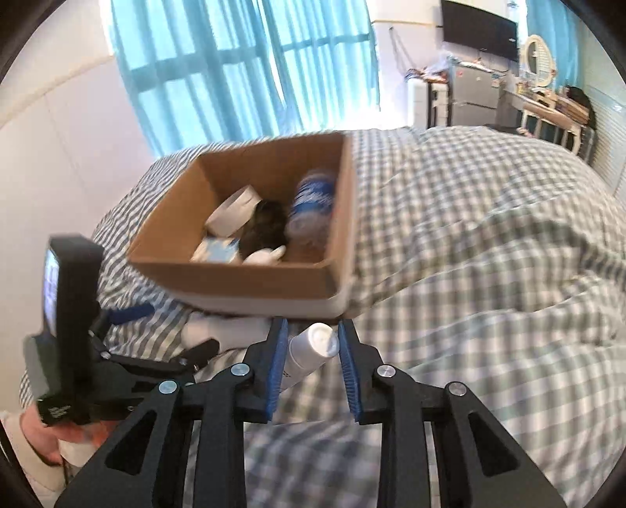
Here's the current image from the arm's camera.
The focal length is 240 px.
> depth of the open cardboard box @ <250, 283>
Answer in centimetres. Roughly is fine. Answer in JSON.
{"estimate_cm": 18}
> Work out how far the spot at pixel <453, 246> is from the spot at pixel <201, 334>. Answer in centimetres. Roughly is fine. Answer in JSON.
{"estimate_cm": 27}
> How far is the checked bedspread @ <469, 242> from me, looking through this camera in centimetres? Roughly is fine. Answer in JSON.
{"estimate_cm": 19}
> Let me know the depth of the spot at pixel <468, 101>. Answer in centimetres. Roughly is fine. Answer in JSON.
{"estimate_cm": 118}
